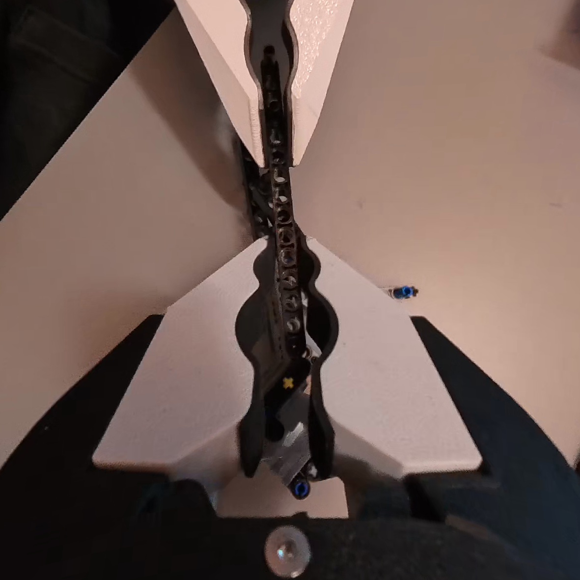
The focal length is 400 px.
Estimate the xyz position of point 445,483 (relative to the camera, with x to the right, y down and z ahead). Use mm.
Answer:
(24, 30, 62)

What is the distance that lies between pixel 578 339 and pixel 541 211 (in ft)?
0.222

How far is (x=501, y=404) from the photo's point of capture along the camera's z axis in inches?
2.93

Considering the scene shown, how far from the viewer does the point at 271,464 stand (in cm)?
15.3

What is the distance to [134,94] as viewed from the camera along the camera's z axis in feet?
0.713

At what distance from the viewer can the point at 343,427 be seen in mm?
70

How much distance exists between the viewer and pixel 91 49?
242mm

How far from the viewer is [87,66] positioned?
0.242 metres

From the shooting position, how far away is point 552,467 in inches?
2.55

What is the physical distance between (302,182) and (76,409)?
0.547 feet

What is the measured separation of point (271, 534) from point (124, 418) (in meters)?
0.034

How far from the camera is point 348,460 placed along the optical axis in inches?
2.80

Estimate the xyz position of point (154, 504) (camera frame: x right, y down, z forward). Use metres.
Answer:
(-0.020, 0.032, 0.061)

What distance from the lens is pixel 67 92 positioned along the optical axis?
23.8 cm

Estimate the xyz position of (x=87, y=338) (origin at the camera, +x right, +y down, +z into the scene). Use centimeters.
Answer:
(-10.4, 2.4, 20.2)

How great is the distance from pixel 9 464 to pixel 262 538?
4.3 cm
